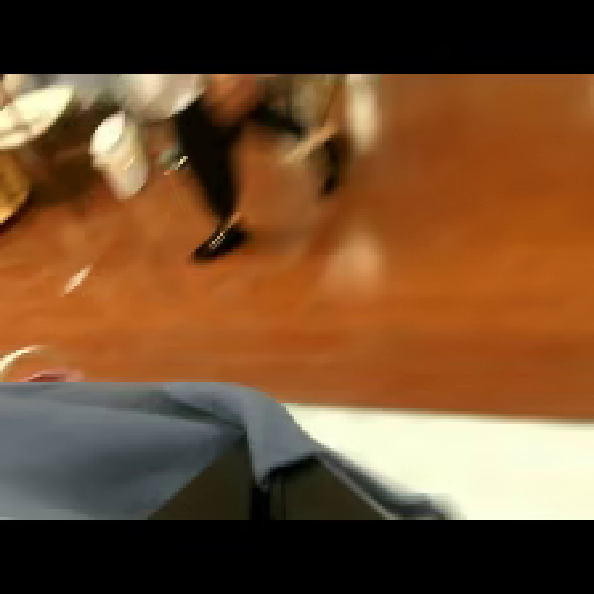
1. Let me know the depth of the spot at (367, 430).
Estimated at 74.3 centimetres.
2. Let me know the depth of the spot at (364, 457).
The spot at (364, 457) sits about 72.4 centimetres away.
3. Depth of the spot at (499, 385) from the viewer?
Looks like 72.2 centimetres.
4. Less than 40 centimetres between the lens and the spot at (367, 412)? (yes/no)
no
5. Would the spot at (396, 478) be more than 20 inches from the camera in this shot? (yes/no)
yes
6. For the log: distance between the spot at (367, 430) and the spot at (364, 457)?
It comes to 3.5 centimetres.
